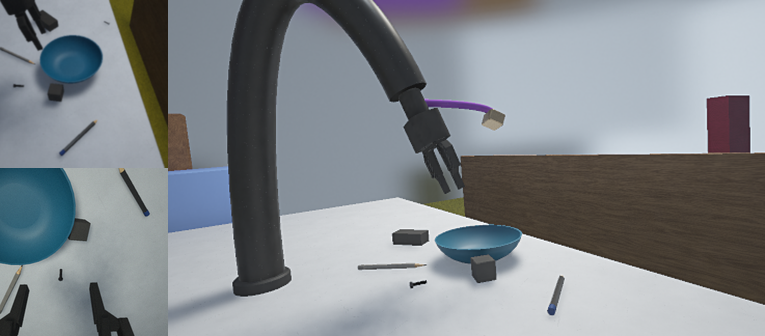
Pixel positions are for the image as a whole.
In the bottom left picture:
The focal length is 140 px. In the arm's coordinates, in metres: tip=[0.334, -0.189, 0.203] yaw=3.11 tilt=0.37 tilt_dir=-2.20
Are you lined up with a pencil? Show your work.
Pencil: at (9, 290)
Spot straight below the gripper: (47, 242)
Error right in the image ≈ -0.086 m
Error up in the image ≈ -0.103 m
Image right, in the arm's axes = (cos(yaw), sin(yaw)) = (cos(3.11), sin(3.11)) = (-1.000, 0.032)
Image up, in the arm's axes = (-sin(yaw), cos(yaw)) = (-0.032, -1.000)
Move = error right * image right + error up * image up = -0.086 * (-1.000, 0.032) + (-0.103) * (-0.032, -1.000) = (0.089, 0.100) m
New position = tip + move = (0.334, -0.189) + (0.089, 0.100) = (0.423, -0.089) m
Distance to move = sqrt(0.089^2 + 0.100^2) = 0.134 m
Lined up (within 0.02 m)? 0.134 >= 0.02, so no
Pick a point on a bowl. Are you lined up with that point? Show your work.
Bowl: at (7, 201)
Spot straight below the gripper: (47, 242)
Error right in the image ≈ -0.056 m
Error up in the image ≈ 0.067 m
Image right, in the arm's axes = (cos(yaw), sin(yaw)) = (cos(3.11), sin(3.11)) = (-1.000, 0.032)
Image up, in the arm's axes = (-sin(yaw), cos(yaw)) = (-0.032, -1.000)
Move = error right * image right + error up * image up = -0.056 * (-1.000, 0.032) + 0.067 * (-0.032, -1.000) = (0.054, -0.069) m
New position = tip + move = (0.334, -0.189) + (0.054, -0.069) = (0.388, -0.258) m
Distance to move = sqrt(0.054^2 + (-0.069)^2) = 0.088 m
Lined up (within 0.02 m)? 0.088 >= 0.02, so no
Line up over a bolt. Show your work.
Bolt: at (60, 277)
Spot straight below the gripper: (47, 242)
Error right in the image ≈ 0.021 m
Error up in the image ≈ -0.090 m
Image right, in the arm's axes = (cos(yaw), sin(yaw)) = (cos(3.11), sin(3.11)) = (-1.000, 0.032)
Image up, in the arm's axes = (-sin(yaw), cos(yaw)) = (-0.032, -1.000)
Move = error right * image right + error up * image up = 0.021 * (-1.000, 0.032) + (-0.090) * (-0.032, -1.000) = (-0.018, 0.091) m
New position = tip + move = (0.334, -0.189) + (-0.018, 0.091) = (0.316, -0.098) m
Distance to move = sqrt((-0.018)^2 + 0.091^2) = 0.093 m
Already lined up (within 0.02 m)? 0.093 >= 0.02, so no
